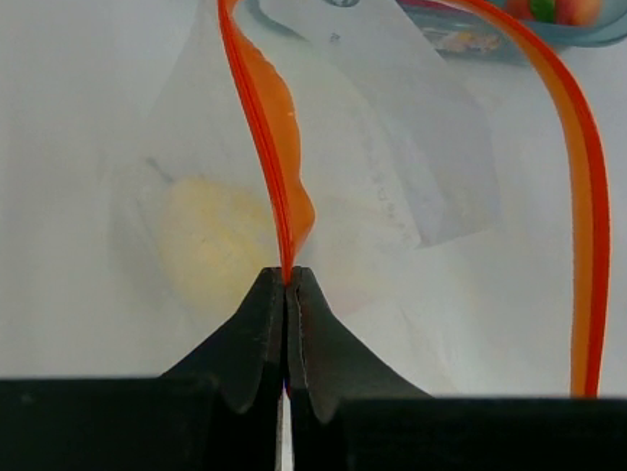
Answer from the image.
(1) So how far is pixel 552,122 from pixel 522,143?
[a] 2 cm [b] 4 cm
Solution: [b]
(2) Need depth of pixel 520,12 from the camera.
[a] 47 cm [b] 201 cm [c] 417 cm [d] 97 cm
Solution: [a]
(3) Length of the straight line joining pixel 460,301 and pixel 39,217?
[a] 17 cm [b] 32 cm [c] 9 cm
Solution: [b]
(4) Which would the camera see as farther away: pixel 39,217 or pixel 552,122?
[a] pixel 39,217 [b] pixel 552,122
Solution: [b]
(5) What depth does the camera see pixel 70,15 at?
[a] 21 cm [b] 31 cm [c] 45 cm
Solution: [c]
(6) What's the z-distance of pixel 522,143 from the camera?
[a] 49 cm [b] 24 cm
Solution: [a]
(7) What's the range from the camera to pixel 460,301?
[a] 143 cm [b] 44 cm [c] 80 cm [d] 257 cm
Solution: [b]
